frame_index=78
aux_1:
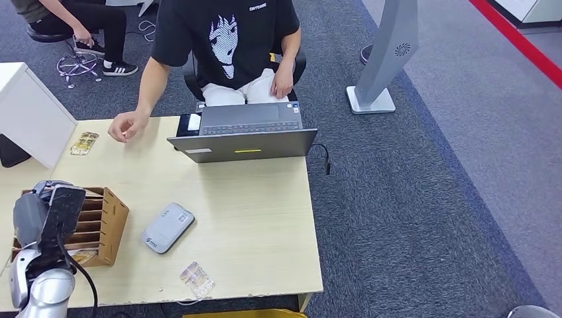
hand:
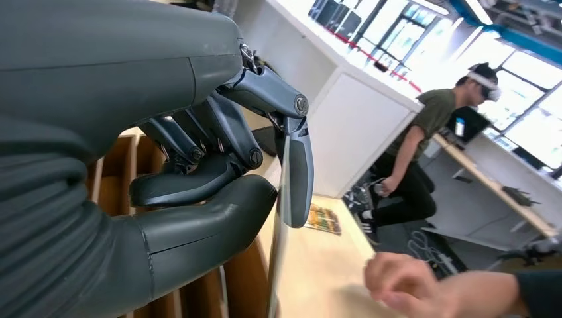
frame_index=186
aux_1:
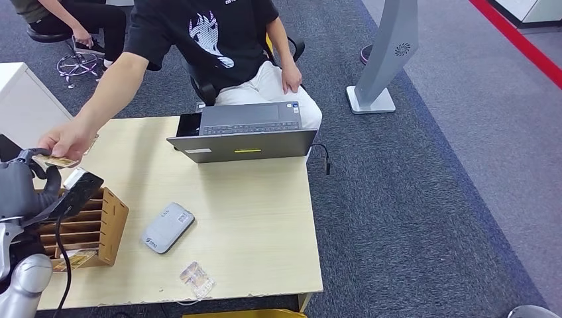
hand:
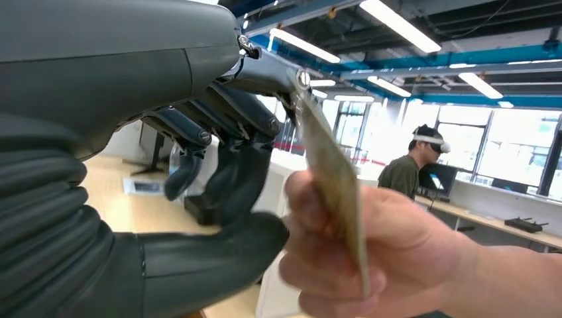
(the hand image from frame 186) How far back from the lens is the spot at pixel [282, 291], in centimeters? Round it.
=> The distance between the lens and the spot at pixel [282, 291] is 44 cm.
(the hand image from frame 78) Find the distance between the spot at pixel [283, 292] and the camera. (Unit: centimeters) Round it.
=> Relative to the camera, the spot at pixel [283, 292] sits at a depth of 35 cm.
